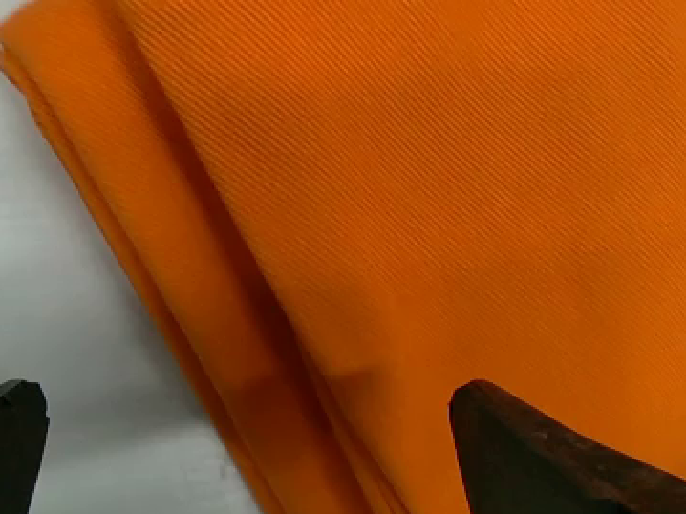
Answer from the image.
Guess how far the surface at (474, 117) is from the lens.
16.9 cm
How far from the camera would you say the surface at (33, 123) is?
17.3 cm
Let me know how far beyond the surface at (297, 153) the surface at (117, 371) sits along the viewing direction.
3.0 cm
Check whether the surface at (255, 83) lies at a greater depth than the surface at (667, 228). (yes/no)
no
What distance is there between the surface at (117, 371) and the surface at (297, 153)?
7.5 cm
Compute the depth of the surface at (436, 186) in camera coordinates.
16.7 cm
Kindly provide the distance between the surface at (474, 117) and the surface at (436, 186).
1.7 cm
